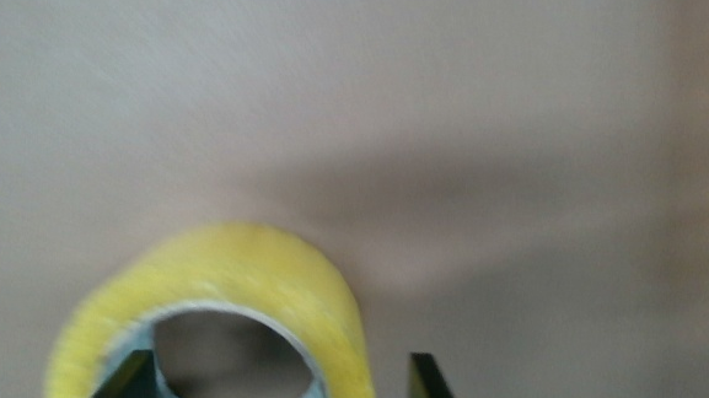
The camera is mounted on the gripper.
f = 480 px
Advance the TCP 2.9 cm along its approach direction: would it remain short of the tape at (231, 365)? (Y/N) Y.
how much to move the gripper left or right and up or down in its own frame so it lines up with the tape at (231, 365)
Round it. 3 cm left, 2 cm down.
